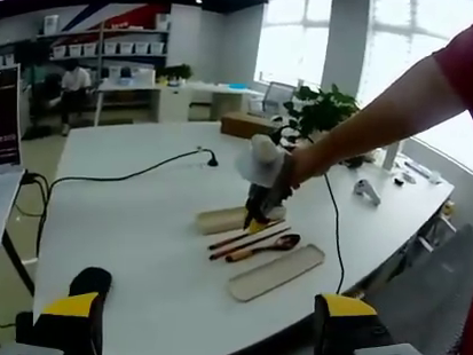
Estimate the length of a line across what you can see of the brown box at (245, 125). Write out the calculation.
Real size: about 26.4 cm
Edge pixels: (221, 120), (271, 131)
Size in the image = sqrt((271 - 221)^2 + (131 - 120)^2) = 51 px
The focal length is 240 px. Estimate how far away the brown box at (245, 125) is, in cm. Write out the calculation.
Depth = focal length * real size / size in the image = 240 * 26.4 / 51 = 124.2 cm
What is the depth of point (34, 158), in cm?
228.3
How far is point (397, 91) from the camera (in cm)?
26.2
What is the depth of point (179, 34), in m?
4.23
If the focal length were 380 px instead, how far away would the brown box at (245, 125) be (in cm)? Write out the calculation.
Depth = focal length * real size / size in the image = 380 * 26.4 / 51 = 196.7 cm
